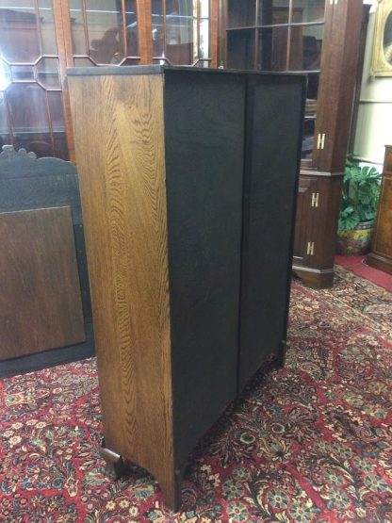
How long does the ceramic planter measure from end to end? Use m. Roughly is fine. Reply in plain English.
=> I make the ceramic planter about 0.3 m.
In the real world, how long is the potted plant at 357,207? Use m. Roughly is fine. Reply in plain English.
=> around 0.7 m
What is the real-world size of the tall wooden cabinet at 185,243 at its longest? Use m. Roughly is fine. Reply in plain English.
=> Maybe 1.5 m.
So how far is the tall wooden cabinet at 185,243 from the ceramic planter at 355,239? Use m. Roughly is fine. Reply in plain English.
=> I get 2.5 m.
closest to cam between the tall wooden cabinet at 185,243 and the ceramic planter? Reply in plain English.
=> The closer one is the tall wooden cabinet.
